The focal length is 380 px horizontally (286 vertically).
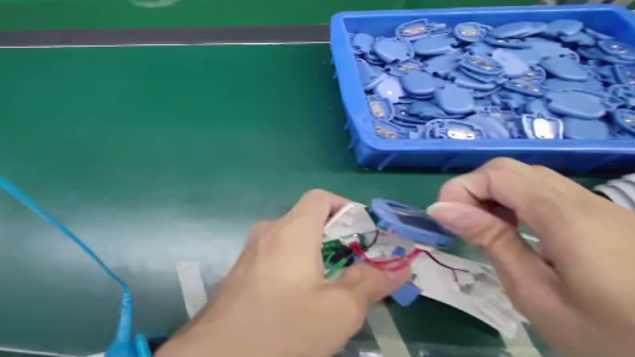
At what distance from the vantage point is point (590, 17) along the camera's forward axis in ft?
1.234

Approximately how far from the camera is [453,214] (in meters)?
0.237

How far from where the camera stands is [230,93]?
1.254ft

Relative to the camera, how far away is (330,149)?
0.377 meters

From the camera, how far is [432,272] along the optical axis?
296 millimetres

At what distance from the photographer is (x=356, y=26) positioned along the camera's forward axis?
354 mm

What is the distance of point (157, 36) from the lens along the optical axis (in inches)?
15.37

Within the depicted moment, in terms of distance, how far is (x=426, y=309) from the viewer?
0.327 m

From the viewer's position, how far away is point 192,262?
0.310 meters
